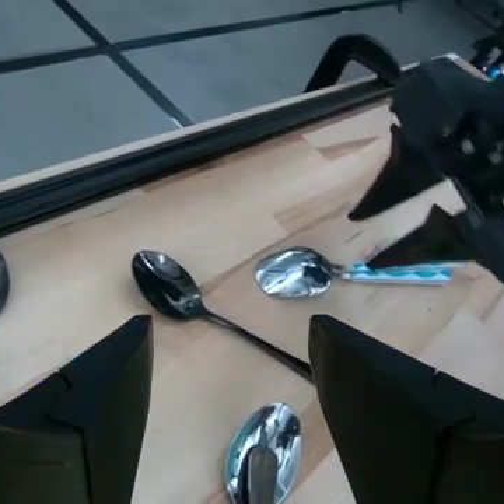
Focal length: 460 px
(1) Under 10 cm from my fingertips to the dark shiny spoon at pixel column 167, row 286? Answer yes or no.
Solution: No
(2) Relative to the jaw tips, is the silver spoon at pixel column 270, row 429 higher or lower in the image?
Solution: Lower
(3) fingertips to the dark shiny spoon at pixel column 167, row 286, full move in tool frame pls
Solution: Left by 2.5 cm, down by 5.8 cm, forward by 16.2 cm
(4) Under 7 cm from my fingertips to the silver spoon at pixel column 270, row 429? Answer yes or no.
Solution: No
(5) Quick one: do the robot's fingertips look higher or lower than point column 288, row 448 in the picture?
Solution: Higher
